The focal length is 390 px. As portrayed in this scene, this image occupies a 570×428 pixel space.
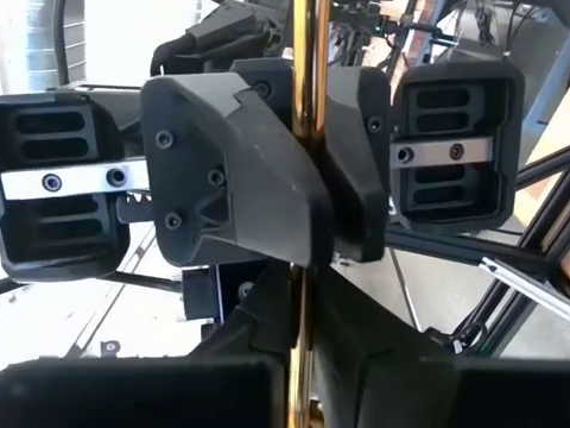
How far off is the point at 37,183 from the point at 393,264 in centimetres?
367.9

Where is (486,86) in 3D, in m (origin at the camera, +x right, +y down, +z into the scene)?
(0.072, -0.046, 0.141)

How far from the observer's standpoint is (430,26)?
5.097ft

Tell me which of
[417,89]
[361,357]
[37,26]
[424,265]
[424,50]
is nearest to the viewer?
[361,357]

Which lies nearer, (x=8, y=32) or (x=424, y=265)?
(x=8, y=32)

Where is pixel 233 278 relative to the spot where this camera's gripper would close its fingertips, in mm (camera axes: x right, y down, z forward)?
(-26, 8, 45)

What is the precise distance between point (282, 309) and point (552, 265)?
65.6cm

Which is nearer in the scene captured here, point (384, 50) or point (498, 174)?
point (498, 174)

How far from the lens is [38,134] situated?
0.401 feet

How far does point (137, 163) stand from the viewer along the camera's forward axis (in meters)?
0.12

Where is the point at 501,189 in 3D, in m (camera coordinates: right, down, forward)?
(0.078, -0.009, 0.143)

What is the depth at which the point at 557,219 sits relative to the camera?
1.943ft

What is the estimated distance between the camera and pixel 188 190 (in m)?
0.11

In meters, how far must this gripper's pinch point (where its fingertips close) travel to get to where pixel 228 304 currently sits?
0.06

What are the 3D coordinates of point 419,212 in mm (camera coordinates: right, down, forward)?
(50, -1, 146)

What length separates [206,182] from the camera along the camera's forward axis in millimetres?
112

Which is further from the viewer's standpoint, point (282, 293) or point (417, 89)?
point (417, 89)

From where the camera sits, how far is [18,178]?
0.394ft

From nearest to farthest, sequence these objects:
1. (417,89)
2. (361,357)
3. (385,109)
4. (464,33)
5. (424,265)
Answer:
(361,357) < (385,109) < (417,89) < (464,33) < (424,265)

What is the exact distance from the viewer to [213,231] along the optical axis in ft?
0.36

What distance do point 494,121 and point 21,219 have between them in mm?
168

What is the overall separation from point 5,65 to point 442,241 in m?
2.29

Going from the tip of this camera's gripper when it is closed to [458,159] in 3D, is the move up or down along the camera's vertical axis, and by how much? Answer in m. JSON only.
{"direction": "up", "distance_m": 0.037}

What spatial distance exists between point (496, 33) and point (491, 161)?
2.46 m

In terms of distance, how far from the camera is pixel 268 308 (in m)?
0.07

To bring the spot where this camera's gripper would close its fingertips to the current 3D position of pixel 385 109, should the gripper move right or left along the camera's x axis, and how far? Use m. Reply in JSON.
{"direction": "right", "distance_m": 0.025}

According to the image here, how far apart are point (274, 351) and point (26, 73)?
253.2 cm
